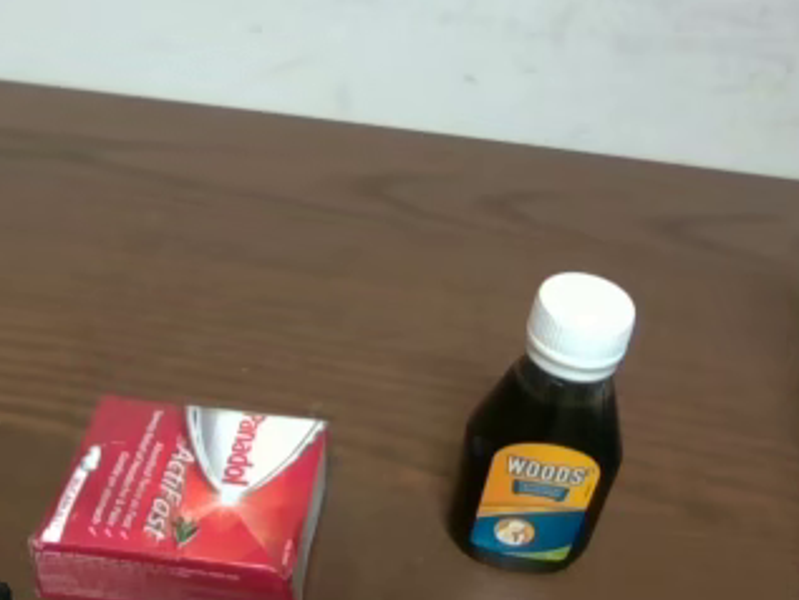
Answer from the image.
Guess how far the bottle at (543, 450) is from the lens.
Roughly 10.3 in.
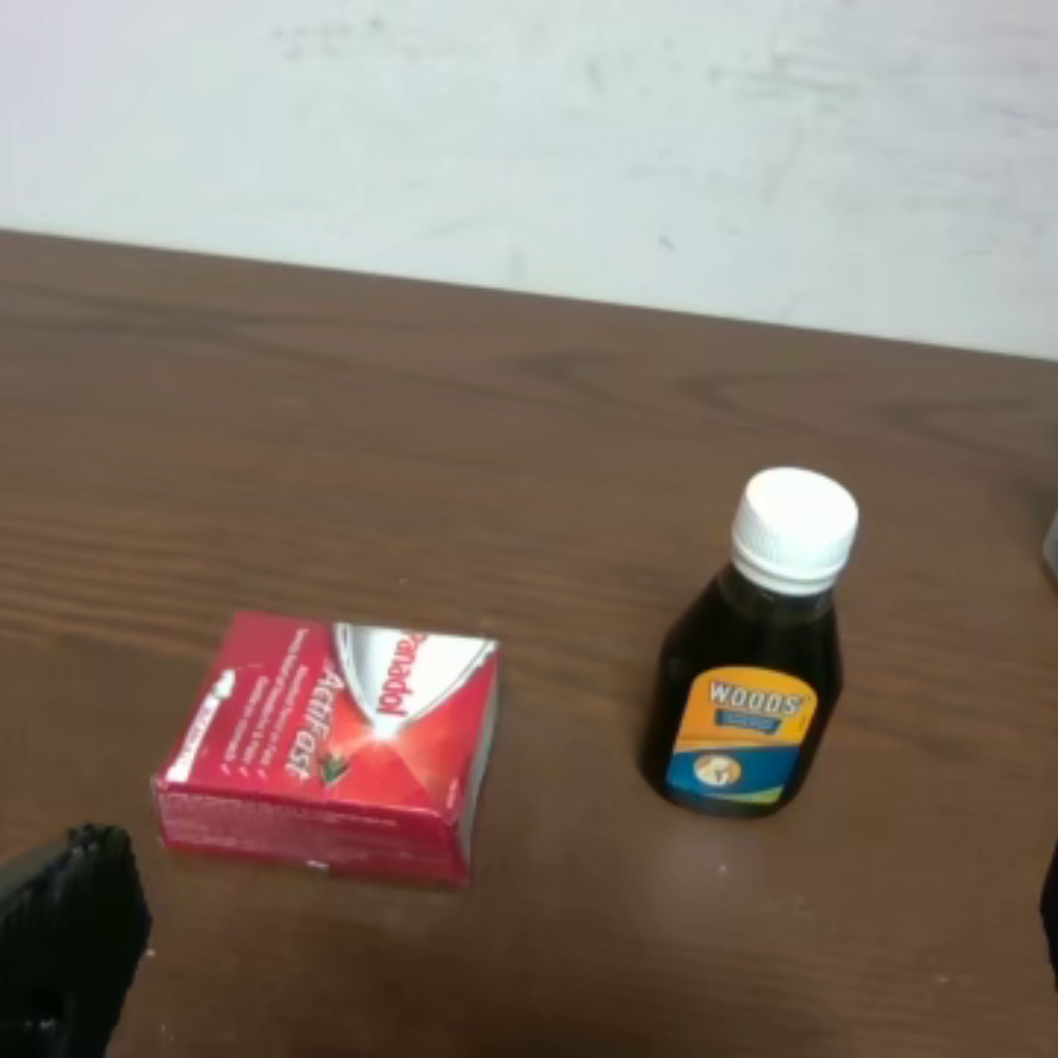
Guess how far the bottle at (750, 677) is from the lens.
Roughly 10.3 in.
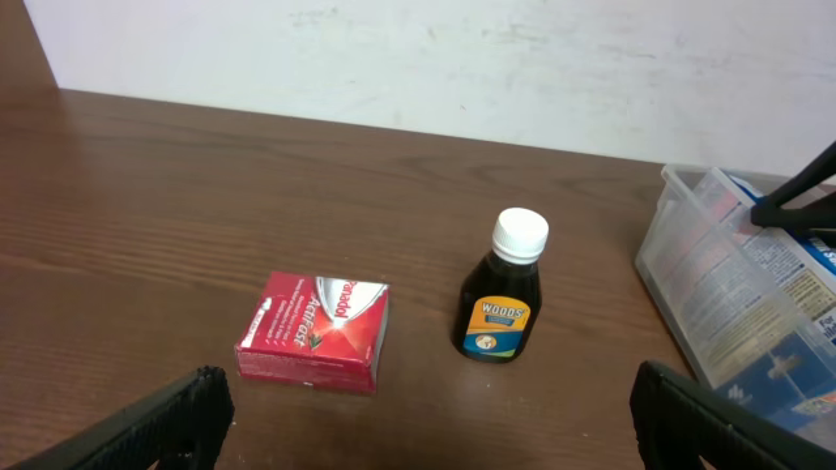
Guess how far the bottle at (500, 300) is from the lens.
Roughly 10.3 in.
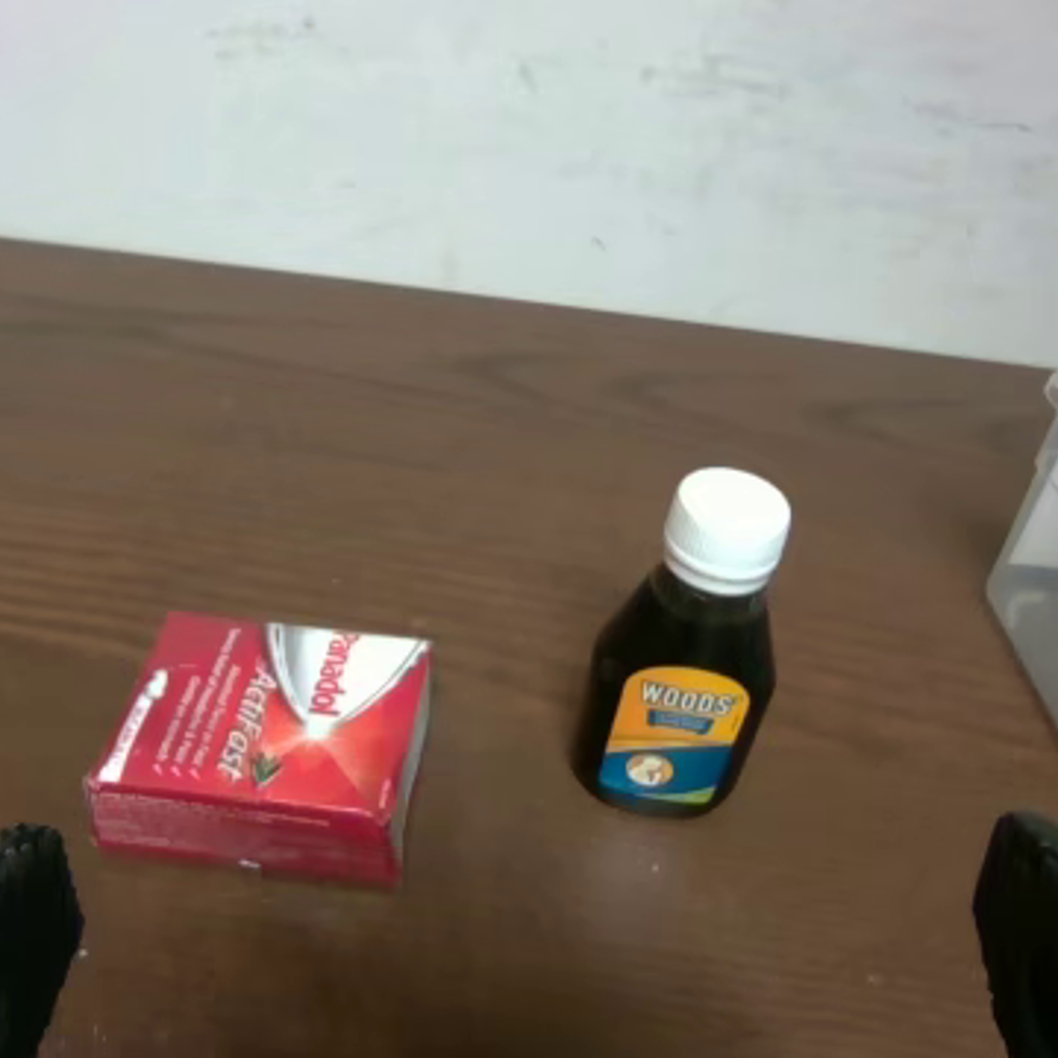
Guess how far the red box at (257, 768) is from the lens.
Roughly 10.2 in.
